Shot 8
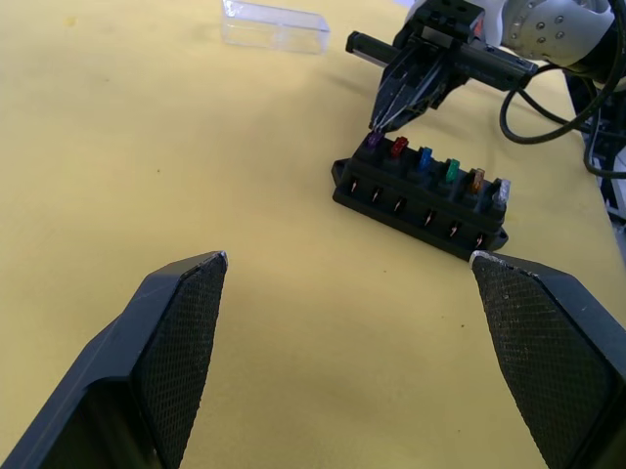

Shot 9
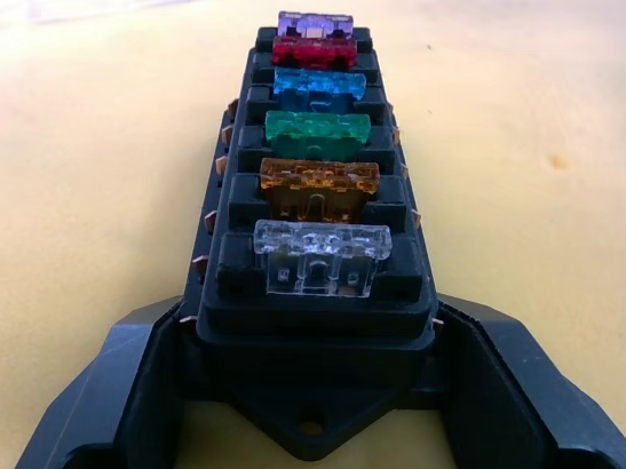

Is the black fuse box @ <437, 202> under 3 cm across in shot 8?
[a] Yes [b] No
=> b
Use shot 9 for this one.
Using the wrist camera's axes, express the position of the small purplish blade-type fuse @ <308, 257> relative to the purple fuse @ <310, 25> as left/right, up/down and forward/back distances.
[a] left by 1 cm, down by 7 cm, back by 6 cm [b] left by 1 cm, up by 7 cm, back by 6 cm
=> a
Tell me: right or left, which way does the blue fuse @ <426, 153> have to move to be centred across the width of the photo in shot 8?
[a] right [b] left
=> b
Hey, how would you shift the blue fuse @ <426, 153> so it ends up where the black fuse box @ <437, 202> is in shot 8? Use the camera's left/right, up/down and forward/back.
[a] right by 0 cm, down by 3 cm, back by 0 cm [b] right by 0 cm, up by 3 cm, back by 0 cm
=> a
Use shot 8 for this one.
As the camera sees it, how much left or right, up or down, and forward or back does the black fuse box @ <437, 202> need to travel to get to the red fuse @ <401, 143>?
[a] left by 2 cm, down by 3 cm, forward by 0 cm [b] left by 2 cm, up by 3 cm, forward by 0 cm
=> b
